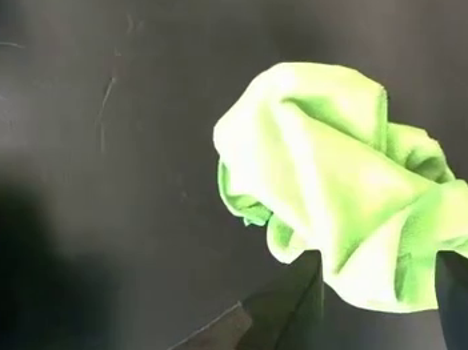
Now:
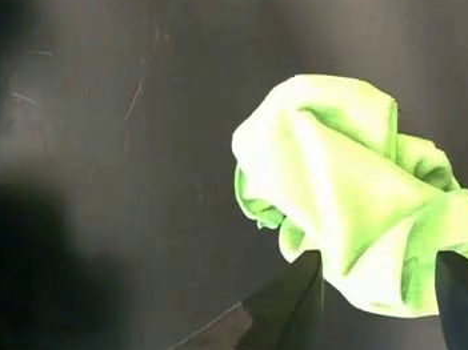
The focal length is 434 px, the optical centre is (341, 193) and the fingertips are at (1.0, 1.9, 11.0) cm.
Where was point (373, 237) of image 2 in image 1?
[365, 233]
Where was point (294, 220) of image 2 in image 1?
[281, 216]
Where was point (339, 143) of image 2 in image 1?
[326, 134]
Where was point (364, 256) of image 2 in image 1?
[356, 252]
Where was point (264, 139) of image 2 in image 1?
[247, 132]
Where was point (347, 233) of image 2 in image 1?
[337, 229]
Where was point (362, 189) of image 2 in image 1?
[351, 183]
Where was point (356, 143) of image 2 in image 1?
[344, 134]
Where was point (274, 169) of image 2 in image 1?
[258, 164]
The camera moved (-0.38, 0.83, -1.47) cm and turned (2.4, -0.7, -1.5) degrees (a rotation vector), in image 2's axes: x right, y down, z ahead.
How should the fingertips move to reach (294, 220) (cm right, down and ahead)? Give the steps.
Same point in image 1: (281, 216)
Lens distortion: small
Corrected for the turn = (281, 216) rotated by (-2.4, 0.7, 1.5) degrees = (285, 233)
Disparity in y = 233 − 220 = 13 px
Pixels from centre = 233 − 193 = 40 px
Depth = (focal length × move down − pixels from centre × move ahead) / disparity = (434 × 0.83 − 40 × (-1.47)) / 13 = (360.22 − (-58.8)) / 13 = 419.02 / 13 = 32.2 cm
Right of the camera = (x − centre x) × depth / focal length = (294 − 341) × 32.2 / 434 = -3.5 cm
Down from the camera = (y − centre y) × depth / focal length = (220 − 193) × 32.2 / 434 = 2.0 cm
Offset = (right, down, depth) − fingertips = (-3.5, 2.0, 32.2) − (1.0, 1.9, 11.0) = (-4.5, 0.1, 21.2) cm
Is that point where the fingertips would close? no
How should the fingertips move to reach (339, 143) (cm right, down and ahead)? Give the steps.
Same point in image 1: (326, 134)
Lens distortion: small
Corrected for the turn = (326, 134) rotated by (-2.4, 0.7, 1.5) degrees = (333, 152)
Disparity in y = 152 − 143 = 9 px, too small to triangulate
Depth ≈ 28.5 cm
Right of the camera = (x − centre x) × depth / focal length = (339 − 341) × 28.5 / 434 = -0.1 cm
Down from the camera = (y − centre y) × depth / focal length = (143 − 193) × 28.5 / 434 = -3.3 cm
Offset = (right, down, depth) − fingertips = (-0.1, -3.3, 28.5) − (1.0, 1.9, 11.0) = (-1.1, -5.2, 17.5) cm
Is that point where the fingertips would close? no
